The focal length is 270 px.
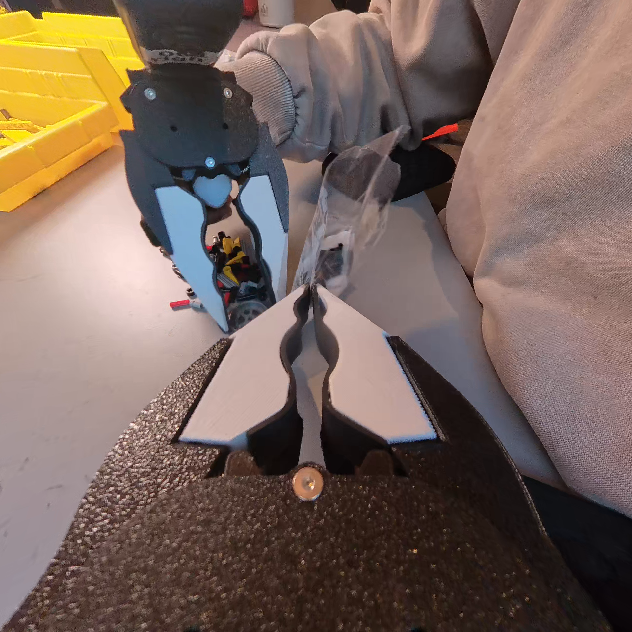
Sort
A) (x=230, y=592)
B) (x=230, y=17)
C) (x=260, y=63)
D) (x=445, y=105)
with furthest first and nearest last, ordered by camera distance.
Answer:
(x=445, y=105) → (x=260, y=63) → (x=230, y=17) → (x=230, y=592)

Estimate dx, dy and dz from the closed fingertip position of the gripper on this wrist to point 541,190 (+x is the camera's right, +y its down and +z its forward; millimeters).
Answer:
(152, -70, 26)

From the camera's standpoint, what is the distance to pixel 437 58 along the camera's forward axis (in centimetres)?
26.2

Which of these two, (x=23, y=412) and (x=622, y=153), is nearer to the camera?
(x=622, y=153)

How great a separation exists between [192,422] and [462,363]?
199 mm

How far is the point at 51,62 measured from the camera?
13.37 inches

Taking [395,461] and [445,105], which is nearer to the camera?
[395,461]

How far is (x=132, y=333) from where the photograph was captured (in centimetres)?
21.1

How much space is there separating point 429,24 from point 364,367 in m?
0.340

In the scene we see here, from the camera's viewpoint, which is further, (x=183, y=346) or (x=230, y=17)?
(x=183, y=346)

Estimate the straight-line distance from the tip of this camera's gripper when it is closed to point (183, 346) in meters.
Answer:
0.121

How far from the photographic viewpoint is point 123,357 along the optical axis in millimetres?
199

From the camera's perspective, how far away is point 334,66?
26.1cm

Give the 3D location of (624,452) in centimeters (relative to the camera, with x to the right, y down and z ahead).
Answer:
(16.4, 7.3, 14.1)

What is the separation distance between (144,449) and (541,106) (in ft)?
0.936

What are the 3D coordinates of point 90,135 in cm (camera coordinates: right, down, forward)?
(-29.6, -23.7, 34.8)

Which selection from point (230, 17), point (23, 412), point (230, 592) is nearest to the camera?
point (230, 592)

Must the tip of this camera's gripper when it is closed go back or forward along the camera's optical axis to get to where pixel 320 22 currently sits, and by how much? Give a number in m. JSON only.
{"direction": "forward", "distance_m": 0.110}

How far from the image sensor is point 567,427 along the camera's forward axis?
0.520 ft

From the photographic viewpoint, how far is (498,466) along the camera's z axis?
0.059 meters

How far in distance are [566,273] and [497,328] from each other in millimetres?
53

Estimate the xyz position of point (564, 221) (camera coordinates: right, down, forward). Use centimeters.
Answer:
(16.2, -6.2, 17.3)

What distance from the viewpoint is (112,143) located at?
15.69 inches

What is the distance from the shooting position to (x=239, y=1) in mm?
95

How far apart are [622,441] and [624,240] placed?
0.110m

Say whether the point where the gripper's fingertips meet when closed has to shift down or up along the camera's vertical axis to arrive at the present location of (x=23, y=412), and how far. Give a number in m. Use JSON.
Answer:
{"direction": "down", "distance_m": 0.077}

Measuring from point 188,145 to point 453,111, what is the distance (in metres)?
0.310
